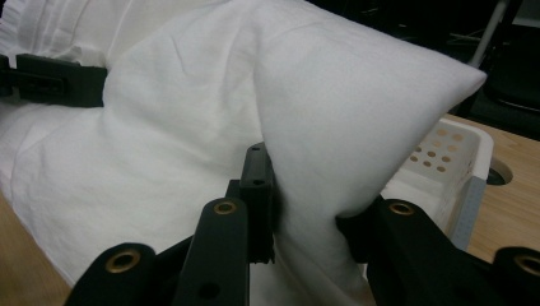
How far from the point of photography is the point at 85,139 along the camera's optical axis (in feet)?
0.505

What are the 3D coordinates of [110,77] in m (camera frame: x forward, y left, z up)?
(0.159, 0.092, 0.044)

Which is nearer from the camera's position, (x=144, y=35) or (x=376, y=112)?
(x=376, y=112)

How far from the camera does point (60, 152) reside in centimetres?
15.1

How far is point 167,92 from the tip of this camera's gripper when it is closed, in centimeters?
7.9

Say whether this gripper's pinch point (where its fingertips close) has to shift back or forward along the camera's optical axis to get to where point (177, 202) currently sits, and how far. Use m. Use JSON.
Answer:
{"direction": "forward", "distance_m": 0.022}

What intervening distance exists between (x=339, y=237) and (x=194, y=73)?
0.094 metres

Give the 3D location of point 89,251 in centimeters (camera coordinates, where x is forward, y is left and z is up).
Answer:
(13.5, 8.8, -4.9)

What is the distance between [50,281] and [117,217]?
0.219 metres

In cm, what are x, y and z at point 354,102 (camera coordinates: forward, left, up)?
(6.8, -2.1, 1.2)

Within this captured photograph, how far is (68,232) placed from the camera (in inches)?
5.53

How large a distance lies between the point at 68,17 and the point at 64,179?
94mm

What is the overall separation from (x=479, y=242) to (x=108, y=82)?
34.7cm

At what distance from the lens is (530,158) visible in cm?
33.8

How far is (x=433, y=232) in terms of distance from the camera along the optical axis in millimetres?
61

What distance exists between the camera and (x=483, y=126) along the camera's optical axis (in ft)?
1.257

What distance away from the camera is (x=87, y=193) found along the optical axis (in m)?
0.142

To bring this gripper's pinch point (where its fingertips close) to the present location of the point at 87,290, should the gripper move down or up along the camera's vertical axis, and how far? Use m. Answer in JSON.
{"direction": "down", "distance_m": 0.017}

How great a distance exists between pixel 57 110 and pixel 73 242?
0.263 ft

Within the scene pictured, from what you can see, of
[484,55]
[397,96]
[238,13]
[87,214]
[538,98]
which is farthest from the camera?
[484,55]

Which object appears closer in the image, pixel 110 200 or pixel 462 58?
pixel 110 200

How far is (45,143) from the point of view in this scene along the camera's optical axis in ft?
0.508

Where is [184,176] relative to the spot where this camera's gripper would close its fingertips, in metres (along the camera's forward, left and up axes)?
(0.026, 0.052, -0.005)

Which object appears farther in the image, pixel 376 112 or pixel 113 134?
pixel 113 134

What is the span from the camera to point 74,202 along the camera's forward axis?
5.61 inches

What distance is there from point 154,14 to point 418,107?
6.17 inches

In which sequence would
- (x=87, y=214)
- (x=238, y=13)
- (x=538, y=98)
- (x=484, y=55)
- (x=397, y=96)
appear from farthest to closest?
(x=484, y=55), (x=538, y=98), (x=87, y=214), (x=238, y=13), (x=397, y=96)
